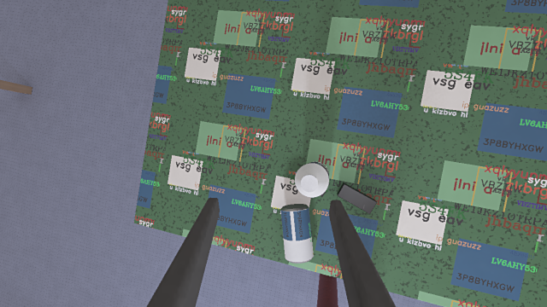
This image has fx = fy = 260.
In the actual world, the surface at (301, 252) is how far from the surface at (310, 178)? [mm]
216 mm

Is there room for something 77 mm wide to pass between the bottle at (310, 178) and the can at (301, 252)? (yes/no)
no

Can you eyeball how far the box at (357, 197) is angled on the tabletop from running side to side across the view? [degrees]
29 deg

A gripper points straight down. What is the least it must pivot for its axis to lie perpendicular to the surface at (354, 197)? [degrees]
0 deg

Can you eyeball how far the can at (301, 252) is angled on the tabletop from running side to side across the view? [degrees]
85 deg

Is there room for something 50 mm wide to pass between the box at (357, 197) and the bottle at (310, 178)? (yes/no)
no

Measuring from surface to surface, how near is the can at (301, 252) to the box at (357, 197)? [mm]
70 mm

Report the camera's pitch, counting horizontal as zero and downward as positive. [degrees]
78 deg

